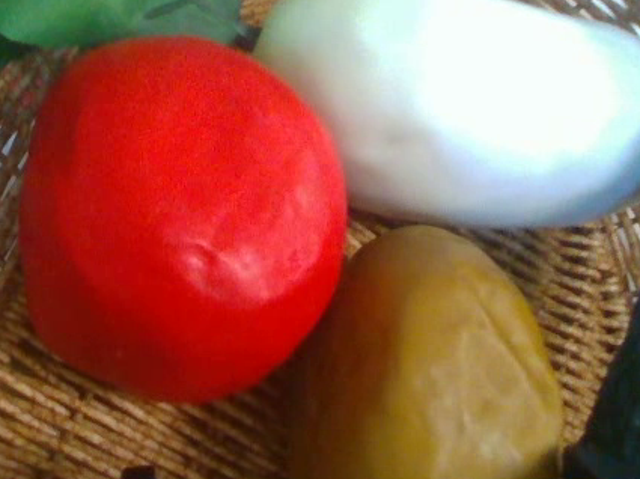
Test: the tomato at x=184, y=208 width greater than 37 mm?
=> yes
